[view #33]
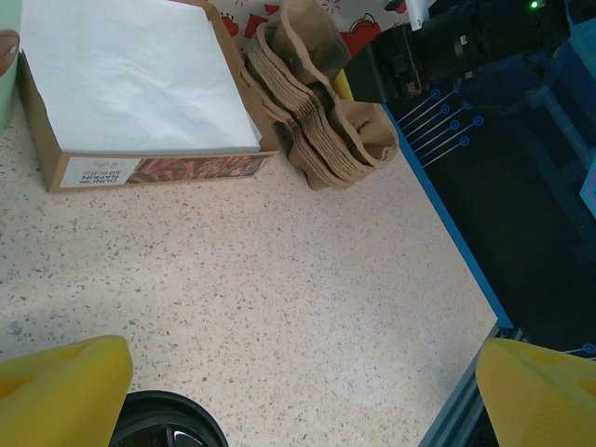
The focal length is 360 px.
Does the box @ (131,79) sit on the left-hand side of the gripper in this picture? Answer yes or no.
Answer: Yes.
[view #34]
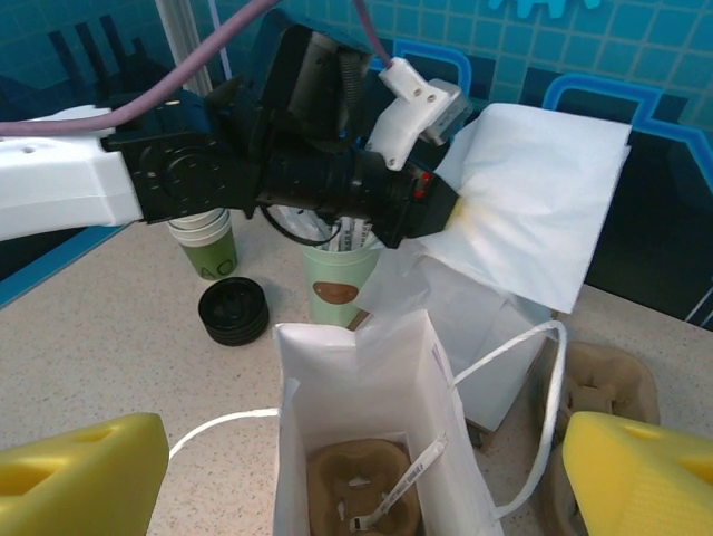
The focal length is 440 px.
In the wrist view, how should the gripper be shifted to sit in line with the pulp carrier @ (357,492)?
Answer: 0.1 inches to the left / 13.6 inches down.
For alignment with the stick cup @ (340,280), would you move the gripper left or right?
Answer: Left.
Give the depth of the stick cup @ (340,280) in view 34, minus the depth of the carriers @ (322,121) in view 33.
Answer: 5.0 inches.
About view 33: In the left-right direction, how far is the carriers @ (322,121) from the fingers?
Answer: 0.8 inches to the right.
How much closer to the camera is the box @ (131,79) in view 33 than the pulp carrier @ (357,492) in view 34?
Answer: 4.7 inches.
